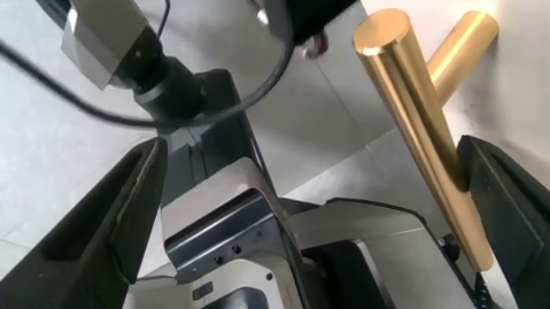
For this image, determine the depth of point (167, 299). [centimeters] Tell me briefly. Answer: The camera sees point (167, 299) at a depth of 40.4cm.
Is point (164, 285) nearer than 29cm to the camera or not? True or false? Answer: False
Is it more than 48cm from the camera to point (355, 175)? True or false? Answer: True
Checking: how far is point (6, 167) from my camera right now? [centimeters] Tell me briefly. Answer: Seen from the camera, point (6, 167) lies at a depth of 66.0cm.
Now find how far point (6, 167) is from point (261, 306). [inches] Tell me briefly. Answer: The distance separating point (261, 306) and point (6, 167) is roughly 21.6in.
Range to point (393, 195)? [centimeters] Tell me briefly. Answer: The camera sees point (393, 195) at a depth of 84.9cm.
